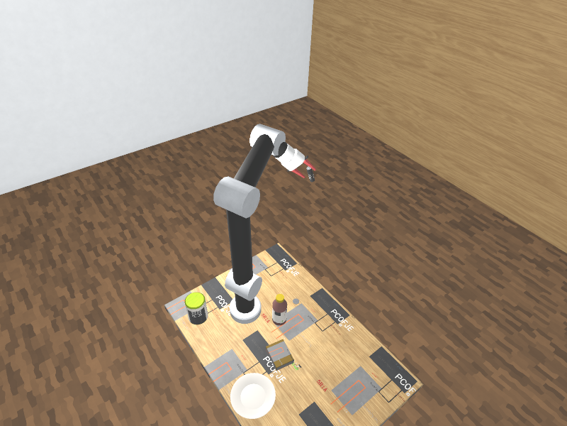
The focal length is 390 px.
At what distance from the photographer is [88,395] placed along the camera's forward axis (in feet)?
6.57

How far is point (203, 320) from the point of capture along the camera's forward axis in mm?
1471

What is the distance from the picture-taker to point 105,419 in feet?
6.30

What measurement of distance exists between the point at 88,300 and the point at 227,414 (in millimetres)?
1135

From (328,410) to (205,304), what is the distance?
55.3 centimetres

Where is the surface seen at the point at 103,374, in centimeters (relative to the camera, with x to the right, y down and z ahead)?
(-95.5, 85.7, 208.6)

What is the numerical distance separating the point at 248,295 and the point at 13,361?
1.63 m

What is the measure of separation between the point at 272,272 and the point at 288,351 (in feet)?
1.23

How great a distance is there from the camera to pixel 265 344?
56.11 inches

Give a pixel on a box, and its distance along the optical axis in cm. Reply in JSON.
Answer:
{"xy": [279, 354], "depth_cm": 137.2}

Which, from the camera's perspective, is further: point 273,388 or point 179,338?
point 179,338

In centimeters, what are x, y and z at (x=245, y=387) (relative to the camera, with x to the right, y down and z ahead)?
(-12.6, 57.9, 130.6)

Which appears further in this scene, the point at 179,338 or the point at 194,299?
the point at 179,338

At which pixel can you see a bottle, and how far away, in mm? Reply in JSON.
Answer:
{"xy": [279, 310], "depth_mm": 1418}

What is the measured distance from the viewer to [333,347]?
142.4 centimetres

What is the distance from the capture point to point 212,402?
1.99 meters

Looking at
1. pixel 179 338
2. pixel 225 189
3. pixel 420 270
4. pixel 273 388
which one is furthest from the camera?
pixel 420 270

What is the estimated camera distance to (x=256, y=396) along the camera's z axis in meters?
1.28

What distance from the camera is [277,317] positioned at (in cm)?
145.1

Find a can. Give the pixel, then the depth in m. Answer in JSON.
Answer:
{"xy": [196, 308], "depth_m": 1.407}

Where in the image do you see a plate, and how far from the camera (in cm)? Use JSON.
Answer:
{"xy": [252, 395], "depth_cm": 128.6}
